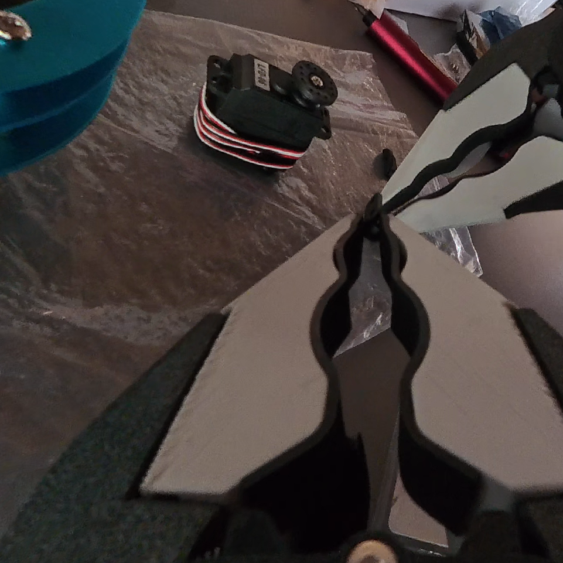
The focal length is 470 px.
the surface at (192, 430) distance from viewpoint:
7.6 cm
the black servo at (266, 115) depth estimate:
19.6 cm
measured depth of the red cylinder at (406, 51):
32.6 cm
